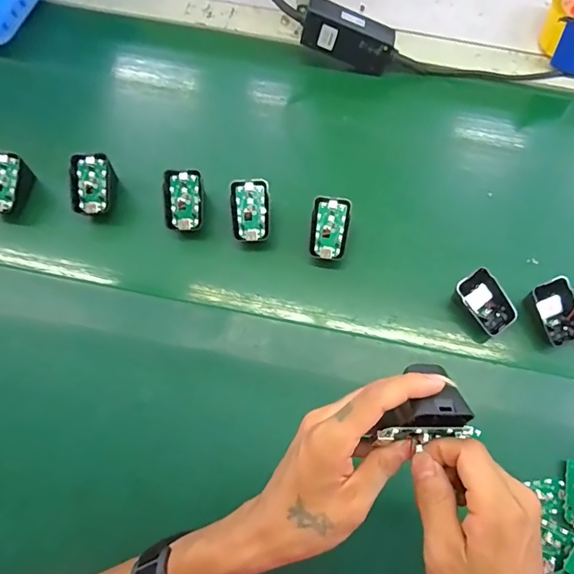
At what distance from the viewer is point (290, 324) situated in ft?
1.54

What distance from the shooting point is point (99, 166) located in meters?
0.56

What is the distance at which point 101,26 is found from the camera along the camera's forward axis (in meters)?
0.71

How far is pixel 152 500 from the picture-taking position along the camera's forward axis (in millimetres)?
474

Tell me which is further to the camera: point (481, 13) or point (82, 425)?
point (481, 13)

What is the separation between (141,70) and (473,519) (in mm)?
678

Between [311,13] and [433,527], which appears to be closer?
[433,527]

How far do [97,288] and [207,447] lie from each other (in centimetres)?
22.4

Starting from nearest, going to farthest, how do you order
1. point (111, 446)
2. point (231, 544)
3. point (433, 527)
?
point (433, 527), point (231, 544), point (111, 446)

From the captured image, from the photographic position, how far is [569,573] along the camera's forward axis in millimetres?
347

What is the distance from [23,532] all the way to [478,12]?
867 millimetres

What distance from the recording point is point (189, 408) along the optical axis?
50.3 centimetres

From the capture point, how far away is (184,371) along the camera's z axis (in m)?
0.51

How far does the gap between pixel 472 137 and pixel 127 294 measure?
537 mm

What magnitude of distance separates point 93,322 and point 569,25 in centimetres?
69.0

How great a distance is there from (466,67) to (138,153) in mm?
465

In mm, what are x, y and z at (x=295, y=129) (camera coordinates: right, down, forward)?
(20, -228, 678)

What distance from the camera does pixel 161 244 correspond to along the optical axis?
21.57 inches

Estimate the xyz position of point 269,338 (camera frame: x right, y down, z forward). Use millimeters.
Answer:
(-15, 58, 471)

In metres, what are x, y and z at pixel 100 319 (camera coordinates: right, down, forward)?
(-0.210, 0.042, 0.544)

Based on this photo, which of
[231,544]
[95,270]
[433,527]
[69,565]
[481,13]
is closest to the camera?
[433,527]

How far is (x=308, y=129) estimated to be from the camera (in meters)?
0.68

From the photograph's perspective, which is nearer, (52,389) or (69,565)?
(69,565)
